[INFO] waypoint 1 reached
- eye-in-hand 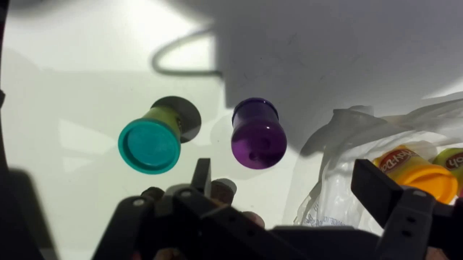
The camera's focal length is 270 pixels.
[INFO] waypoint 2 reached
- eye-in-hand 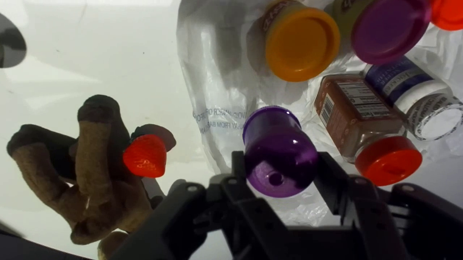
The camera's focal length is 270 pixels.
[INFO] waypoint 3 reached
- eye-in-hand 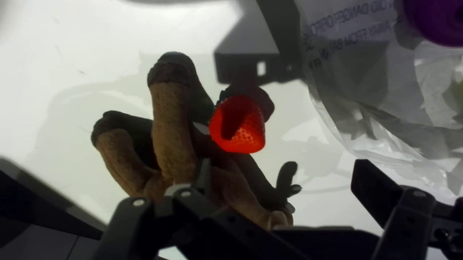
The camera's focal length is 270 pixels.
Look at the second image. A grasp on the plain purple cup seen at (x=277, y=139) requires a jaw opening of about 4 centimetres.
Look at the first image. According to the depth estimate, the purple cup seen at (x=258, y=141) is 21 centimetres from the camera.
